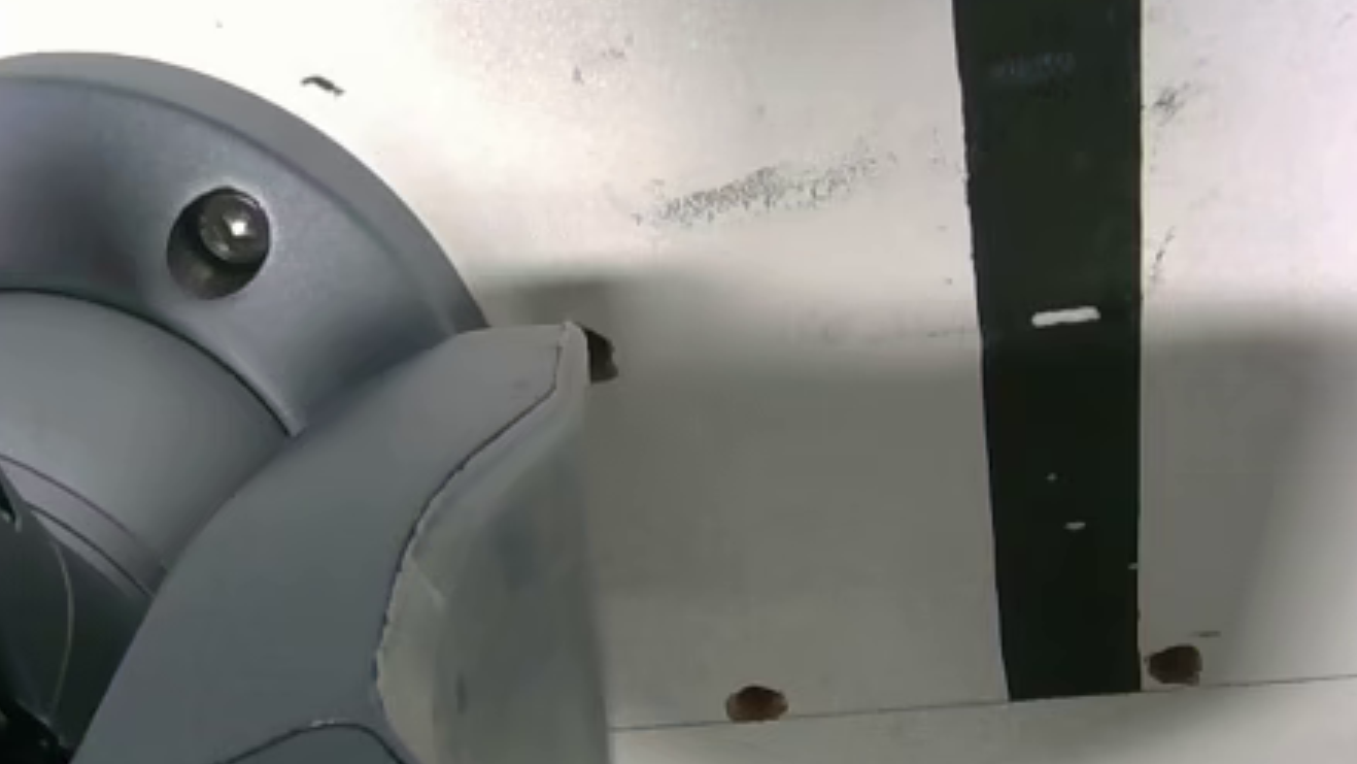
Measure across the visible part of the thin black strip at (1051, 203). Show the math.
Physical size ≈ 2.0 cm
Opposite edges: (969, 204), (1139, 202)
Apparent size = √((1139 − 969)² + (204 − 202)²) = 170 px
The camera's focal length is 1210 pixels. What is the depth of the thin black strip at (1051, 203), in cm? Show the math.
Distance from the camera = focal length × physical size / apparent size = 1210 × 2.0 / 170 = 14.2 cm
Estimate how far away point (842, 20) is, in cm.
13.7
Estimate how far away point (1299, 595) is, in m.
0.174
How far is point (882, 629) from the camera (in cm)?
18.6
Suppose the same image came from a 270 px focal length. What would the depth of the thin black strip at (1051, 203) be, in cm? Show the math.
Distance from the camera = focal length × physical size / apparent size = 270 × 2.0 / 170 = 3.2 cm
